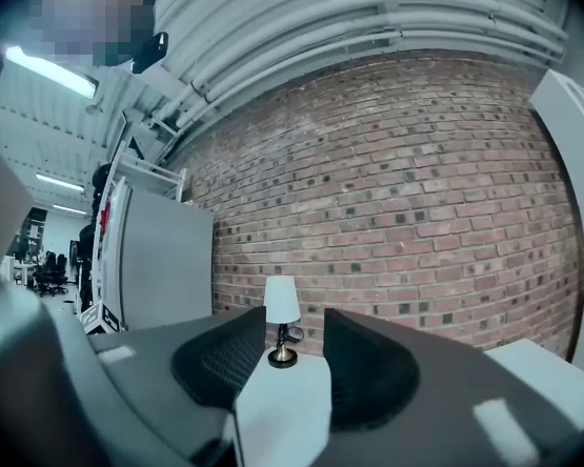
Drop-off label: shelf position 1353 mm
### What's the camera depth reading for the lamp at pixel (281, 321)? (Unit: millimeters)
544 mm.

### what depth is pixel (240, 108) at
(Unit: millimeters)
1130 mm.

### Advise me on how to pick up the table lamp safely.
Grip it gently by its stem or base rather than the shade, and keep it upright.

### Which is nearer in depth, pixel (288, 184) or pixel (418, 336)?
Pixel (418, 336).

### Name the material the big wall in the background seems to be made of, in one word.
Brick

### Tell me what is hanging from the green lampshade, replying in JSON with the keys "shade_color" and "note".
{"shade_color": "white", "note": "The lampshade is white, not green, and nothing is clearly seen hanging from it."}

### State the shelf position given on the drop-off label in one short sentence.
The shelf position is 1353 mm.

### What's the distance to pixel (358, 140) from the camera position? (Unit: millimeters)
655 mm.

